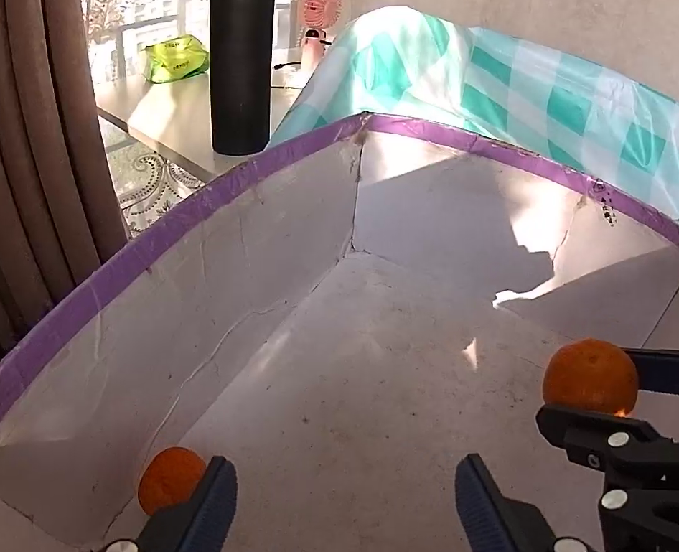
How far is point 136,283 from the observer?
170 millimetres

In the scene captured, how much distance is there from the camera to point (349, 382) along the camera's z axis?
25.9 cm

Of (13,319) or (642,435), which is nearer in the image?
(642,435)

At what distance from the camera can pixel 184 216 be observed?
0.191 metres

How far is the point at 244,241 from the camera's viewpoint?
23.4cm

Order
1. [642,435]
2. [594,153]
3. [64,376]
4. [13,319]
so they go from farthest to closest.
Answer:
1. [13,319]
2. [594,153]
3. [64,376]
4. [642,435]

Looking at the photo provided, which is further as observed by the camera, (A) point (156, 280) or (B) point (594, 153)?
(B) point (594, 153)

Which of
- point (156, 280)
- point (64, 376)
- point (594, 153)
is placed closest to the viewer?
point (64, 376)

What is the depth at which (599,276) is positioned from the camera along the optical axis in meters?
0.267

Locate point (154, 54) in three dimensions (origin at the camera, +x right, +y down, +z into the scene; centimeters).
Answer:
(-36.2, -45.7, 75.4)

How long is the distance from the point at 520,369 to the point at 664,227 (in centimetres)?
13.7

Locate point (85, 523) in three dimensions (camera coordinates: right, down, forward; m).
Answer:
(-0.122, 0.110, 0.158)

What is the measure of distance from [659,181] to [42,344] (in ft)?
2.110

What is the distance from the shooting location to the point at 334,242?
325 millimetres

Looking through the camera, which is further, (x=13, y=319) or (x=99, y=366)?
(x=13, y=319)

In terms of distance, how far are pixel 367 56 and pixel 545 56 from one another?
1.093 ft

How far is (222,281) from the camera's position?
22.7cm

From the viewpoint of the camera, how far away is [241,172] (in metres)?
0.218

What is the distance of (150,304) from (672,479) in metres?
0.201

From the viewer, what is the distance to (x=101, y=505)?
170 millimetres

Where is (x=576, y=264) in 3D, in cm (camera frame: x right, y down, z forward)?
(16.2, -1.3, 27.5)

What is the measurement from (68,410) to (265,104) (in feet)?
1.258

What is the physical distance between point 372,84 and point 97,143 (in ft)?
1.752
